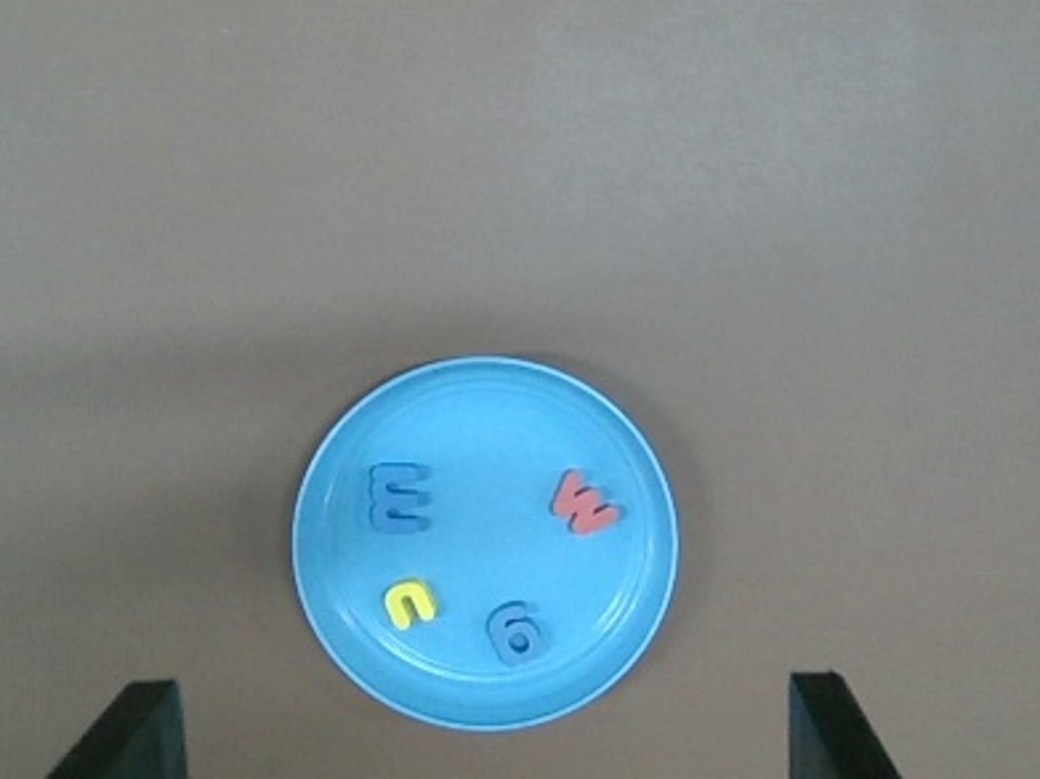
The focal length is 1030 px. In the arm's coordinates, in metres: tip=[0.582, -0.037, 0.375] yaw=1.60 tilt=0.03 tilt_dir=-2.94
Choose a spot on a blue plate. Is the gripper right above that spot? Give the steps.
Blue plate: pixel (482, 535)
Spot straight below the gripper: (532, 372)
Offset right in the image ≈ -0.029 m
Offset up in the image ≈ -0.090 m
Image right, in the arm's axes = (cos(yaw), sin(yaw)) = (cos(1.60), sin(1.60)) = (-0.029, 1.000)
Image up, in the arm's axes = (-sin(yaw), cos(yaw)) = (-1.000, -0.029)
Move = offset right × image right + offset up × image up = -0.029 × (-0.029, 1.000) + (-0.090) × (-1.000, -0.029) = (0.091, -0.026) m
Target = tip + move = (0.582, -0.037) + (0.091, -0.026) = (0.673, -0.063) m
Distance to move = √(0.091² + (-0.026)²) = 0.095 m
Lined up (within 0.02 m)? 0.095 ≥ 0.02, so no
